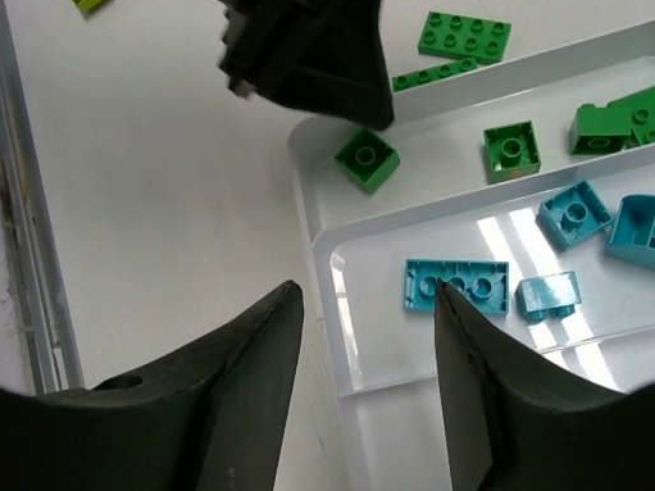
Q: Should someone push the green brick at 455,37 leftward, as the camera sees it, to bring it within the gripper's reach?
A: yes
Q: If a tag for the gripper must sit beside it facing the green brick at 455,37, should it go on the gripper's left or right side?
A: right
